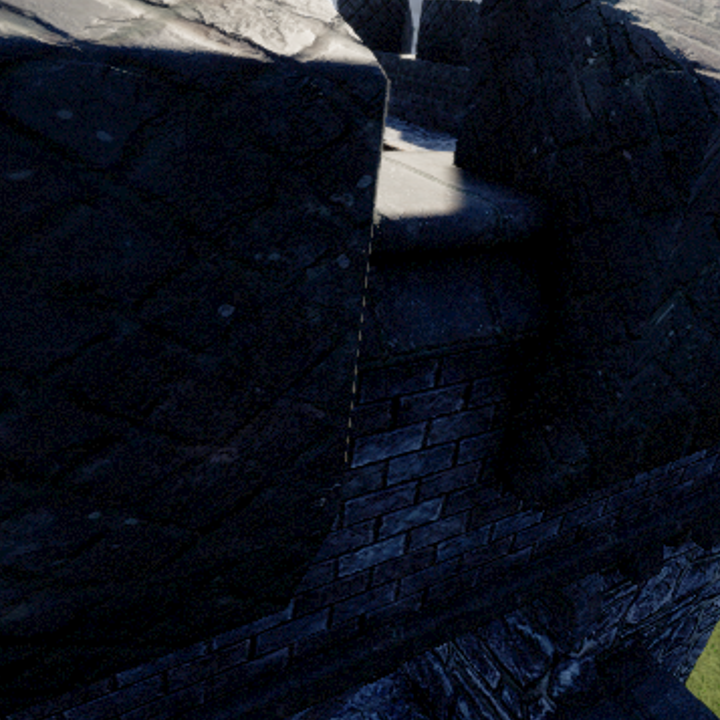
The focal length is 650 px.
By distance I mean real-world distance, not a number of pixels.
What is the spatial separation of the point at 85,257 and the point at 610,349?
1901 millimetres

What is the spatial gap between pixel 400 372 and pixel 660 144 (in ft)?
3.80

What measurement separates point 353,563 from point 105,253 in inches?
80.7

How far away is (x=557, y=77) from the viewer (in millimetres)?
2402

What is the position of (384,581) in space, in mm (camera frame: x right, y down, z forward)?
(109, 1029, 3016)

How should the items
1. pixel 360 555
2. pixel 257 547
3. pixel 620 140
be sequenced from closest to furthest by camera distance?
pixel 257 547 → pixel 620 140 → pixel 360 555

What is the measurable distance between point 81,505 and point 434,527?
1973 mm

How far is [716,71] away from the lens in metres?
1.96

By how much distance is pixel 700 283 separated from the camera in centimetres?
223

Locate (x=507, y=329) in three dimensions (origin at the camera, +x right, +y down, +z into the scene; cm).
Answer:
(56, -12, 250)

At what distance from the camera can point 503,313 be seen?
2.49 metres

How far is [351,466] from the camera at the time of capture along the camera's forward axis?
8.31 feet

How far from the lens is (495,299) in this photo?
249cm

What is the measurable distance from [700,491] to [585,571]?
1014mm

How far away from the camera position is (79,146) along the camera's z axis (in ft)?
3.41

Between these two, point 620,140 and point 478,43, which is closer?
point 620,140

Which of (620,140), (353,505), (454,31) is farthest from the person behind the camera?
(454,31)

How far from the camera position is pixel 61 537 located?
4.47 ft

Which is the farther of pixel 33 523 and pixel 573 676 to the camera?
pixel 573 676

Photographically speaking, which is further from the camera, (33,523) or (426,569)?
(426,569)

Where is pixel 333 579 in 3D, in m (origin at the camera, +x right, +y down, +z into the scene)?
(-0.12, 0.95, 2.81)

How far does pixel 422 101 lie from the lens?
11056 mm

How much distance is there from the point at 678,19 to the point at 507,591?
110 inches
